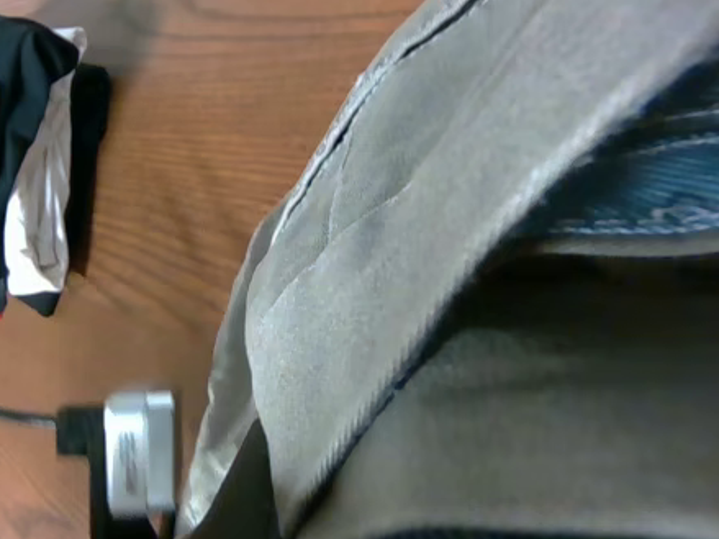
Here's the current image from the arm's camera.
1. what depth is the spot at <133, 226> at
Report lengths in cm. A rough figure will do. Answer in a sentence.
The estimated depth of the spot at <133, 226> from the camera is 39 centimeters.
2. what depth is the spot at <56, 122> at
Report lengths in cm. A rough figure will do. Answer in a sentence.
The estimated depth of the spot at <56, 122> from the camera is 39 centimeters.
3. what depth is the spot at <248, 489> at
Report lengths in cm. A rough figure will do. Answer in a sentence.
The estimated depth of the spot at <248, 489> from the camera is 7 centimeters.
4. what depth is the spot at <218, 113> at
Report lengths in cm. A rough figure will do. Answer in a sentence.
The estimated depth of the spot at <218, 113> from the camera is 35 centimeters.
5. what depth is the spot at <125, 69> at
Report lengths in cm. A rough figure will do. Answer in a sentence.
The estimated depth of the spot at <125, 69> from the camera is 42 centimeters.
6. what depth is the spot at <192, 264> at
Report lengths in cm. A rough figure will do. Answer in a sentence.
The estimated depth of the spot at <192, 264> from the camera is 35 centimeters.
